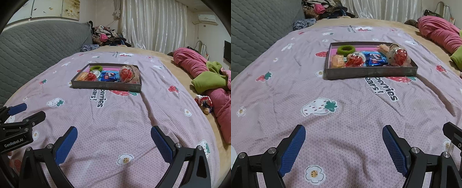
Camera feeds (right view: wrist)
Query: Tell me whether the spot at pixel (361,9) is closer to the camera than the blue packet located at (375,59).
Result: Nope.
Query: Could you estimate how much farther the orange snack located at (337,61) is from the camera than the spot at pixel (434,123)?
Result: Approximately 161 millimetres.
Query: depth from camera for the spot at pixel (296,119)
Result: Approximately 225 millimetres.
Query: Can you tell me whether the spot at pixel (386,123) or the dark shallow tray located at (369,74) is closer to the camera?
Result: The spot at pixel (386,123).
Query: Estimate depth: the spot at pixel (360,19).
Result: Approximately 1323 millimetres.
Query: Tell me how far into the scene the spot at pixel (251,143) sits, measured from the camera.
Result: Approximately 166 millimetres.
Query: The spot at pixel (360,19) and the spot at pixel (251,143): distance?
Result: Approximately 1633 millimetres.
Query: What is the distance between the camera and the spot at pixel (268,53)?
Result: Approximately 507 millimetres.
